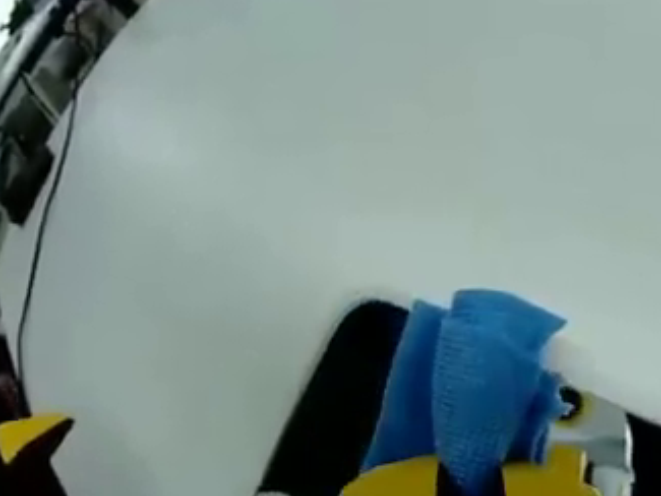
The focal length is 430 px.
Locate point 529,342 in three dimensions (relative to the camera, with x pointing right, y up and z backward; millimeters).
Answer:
(51, -25, -101)

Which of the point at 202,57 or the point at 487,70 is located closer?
the point at 487,70

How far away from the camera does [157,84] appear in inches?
13.65

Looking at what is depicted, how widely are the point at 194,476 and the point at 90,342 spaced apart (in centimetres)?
13.7

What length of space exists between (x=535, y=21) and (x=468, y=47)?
38 millimetres

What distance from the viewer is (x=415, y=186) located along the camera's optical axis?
0.174m

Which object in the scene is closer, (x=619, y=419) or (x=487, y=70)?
(x=619, y=419)

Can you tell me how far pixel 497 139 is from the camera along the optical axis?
164mm

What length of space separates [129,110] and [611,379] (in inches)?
16.23

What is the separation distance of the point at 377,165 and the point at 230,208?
0.085 meters

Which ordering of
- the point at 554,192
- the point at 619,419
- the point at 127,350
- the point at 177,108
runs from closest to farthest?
the point at 619,419, the point at 554,192, the point at 127,350, the point at 177,108

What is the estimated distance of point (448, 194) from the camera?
166 millimetres

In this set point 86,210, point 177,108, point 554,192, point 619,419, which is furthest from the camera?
point 86,210

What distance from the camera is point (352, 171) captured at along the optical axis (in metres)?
0.194

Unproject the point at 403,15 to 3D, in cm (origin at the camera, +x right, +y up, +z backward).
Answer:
(3.5, 13.6, -22.3)

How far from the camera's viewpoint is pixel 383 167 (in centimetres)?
18.6

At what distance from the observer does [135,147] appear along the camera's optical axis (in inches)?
12.56

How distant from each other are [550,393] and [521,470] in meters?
0.023

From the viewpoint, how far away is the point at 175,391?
20.5 centimetres

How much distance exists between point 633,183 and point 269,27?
0.264 meters

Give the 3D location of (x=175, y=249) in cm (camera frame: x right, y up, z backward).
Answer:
(-9.2, 0.0, -24.1)

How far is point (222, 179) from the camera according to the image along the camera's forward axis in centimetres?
23.9
